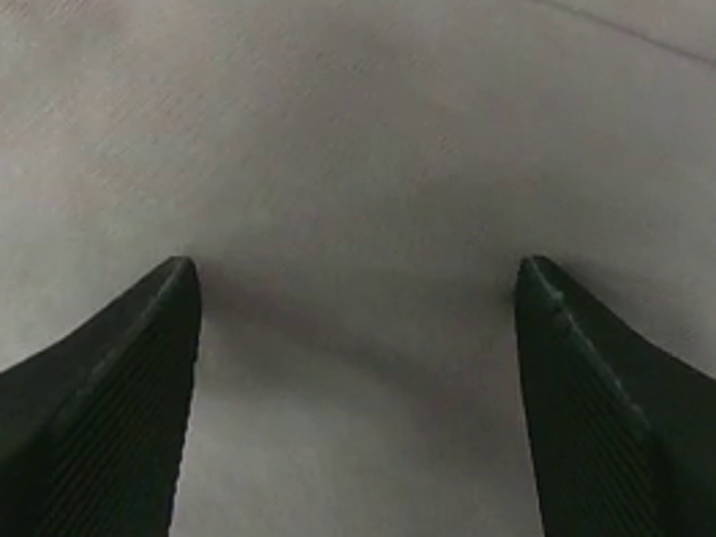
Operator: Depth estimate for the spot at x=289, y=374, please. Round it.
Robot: 0.17 m
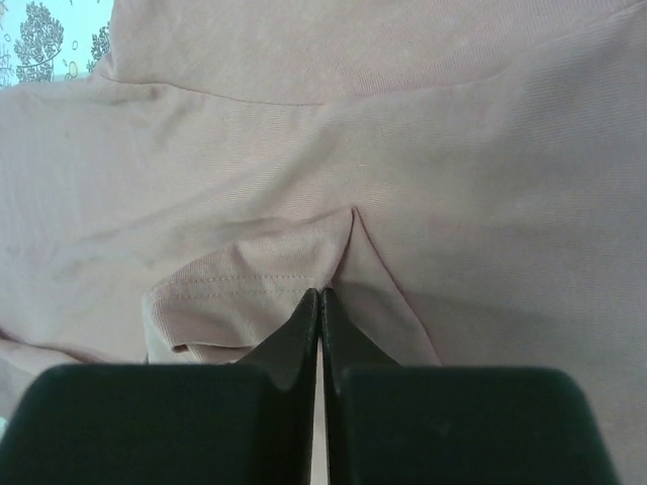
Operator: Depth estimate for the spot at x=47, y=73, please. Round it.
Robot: 0.25 m
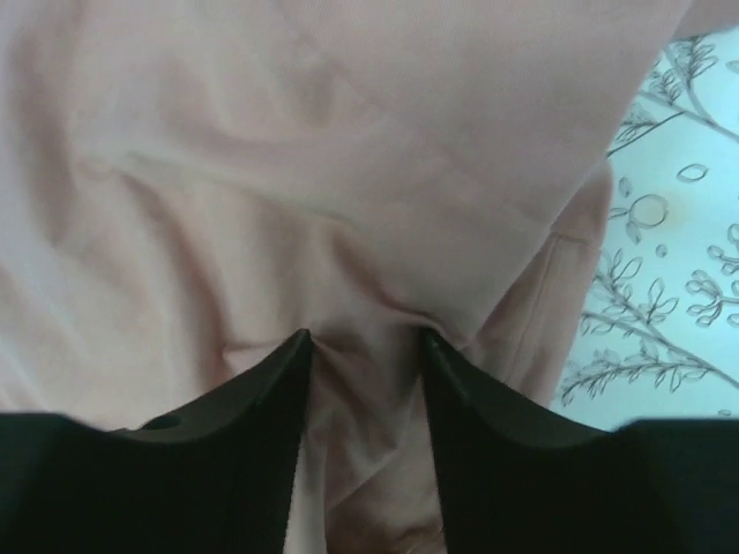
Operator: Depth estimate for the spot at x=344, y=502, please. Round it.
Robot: 0.17 m
